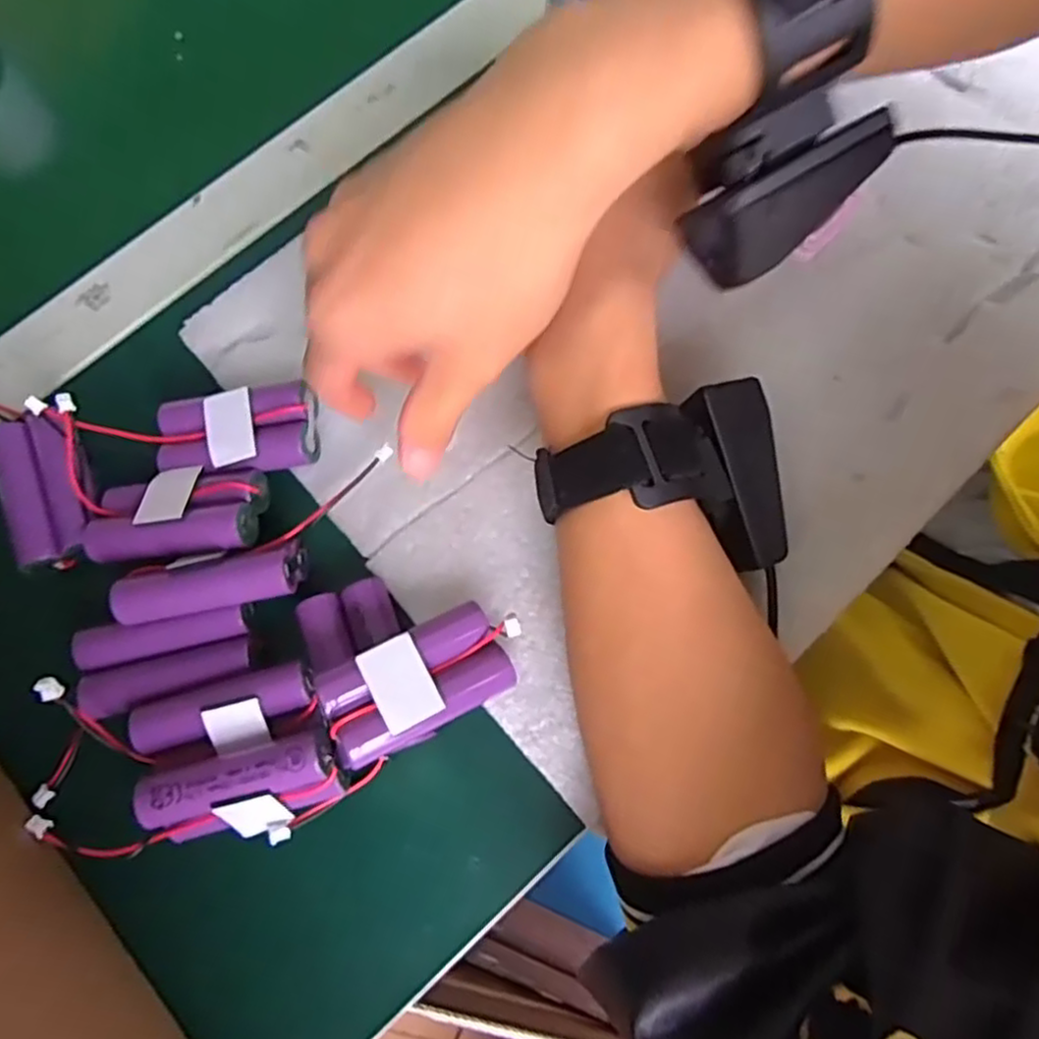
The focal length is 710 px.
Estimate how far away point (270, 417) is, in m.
0.288
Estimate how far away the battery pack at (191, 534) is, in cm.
28.7
